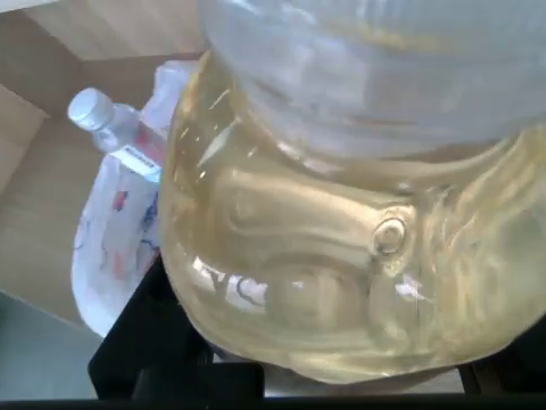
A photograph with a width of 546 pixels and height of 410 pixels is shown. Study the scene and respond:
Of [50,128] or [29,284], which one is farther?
[50,128]

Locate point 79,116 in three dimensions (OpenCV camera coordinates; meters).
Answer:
(-0.189, -0.086, 0.369)

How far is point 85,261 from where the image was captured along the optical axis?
18.45 inches

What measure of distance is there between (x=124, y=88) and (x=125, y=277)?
0.427 m

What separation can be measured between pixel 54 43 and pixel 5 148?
0.229 m

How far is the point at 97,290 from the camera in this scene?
0.445m

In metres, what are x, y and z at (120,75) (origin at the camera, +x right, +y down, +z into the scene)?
(-0.311, -0.264, 0.766)

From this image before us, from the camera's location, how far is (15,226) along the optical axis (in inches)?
28.23

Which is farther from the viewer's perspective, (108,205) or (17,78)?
(17,78)

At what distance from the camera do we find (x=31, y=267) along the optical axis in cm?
64.5

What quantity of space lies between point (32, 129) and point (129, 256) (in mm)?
457

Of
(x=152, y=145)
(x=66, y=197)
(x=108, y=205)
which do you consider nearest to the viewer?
(x=152, y=145)

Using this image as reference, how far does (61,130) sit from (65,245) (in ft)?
0.930

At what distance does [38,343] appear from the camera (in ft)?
5.258

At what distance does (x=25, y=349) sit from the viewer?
1.623 metres

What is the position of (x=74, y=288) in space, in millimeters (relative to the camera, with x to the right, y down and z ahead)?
(-236, 100, 451)

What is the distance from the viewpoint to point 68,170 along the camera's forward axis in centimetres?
71.2

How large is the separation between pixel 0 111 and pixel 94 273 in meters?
0.477

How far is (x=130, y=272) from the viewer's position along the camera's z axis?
0.488 m

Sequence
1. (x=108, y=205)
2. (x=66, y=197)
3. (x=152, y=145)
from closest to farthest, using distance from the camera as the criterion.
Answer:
1. (x=152, y=145)
2. (x=108, y=205)
3. (x=66, y=197)

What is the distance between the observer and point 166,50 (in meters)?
0.657

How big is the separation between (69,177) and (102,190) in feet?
0.693

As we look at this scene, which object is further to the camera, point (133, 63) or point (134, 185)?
point (133, 63)
